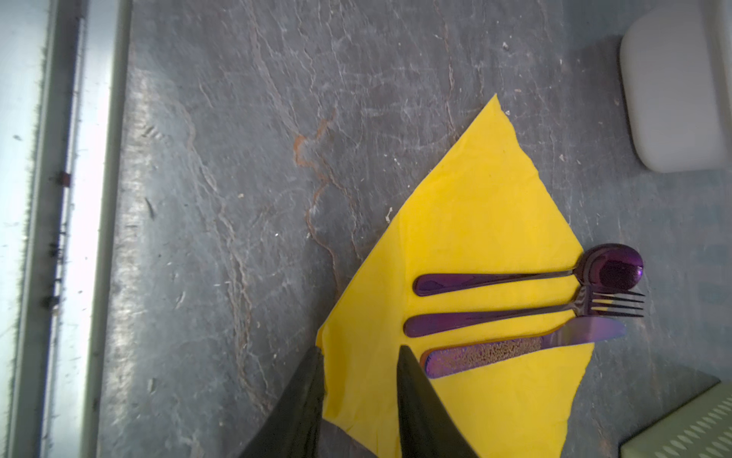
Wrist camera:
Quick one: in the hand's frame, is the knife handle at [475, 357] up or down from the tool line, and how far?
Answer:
It's 2.1 in down.
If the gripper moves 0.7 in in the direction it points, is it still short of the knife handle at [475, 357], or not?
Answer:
Yes
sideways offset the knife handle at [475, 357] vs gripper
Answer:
2.8 in right, roughly.
